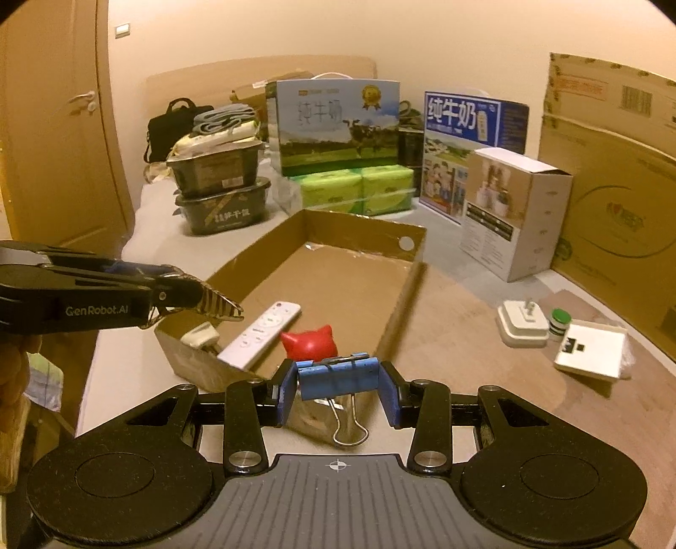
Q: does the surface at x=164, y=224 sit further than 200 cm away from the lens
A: no
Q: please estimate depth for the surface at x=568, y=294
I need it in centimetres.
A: I'd say 41.4 cm.
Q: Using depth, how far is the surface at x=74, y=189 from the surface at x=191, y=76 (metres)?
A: Straight line: 0.867 m.
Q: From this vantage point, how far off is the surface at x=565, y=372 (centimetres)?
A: Roughly 29.4 cm.
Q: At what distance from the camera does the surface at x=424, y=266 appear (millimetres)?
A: Somewhere near 488 mm.
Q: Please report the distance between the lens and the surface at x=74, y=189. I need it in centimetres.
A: That's 119.7 cm.
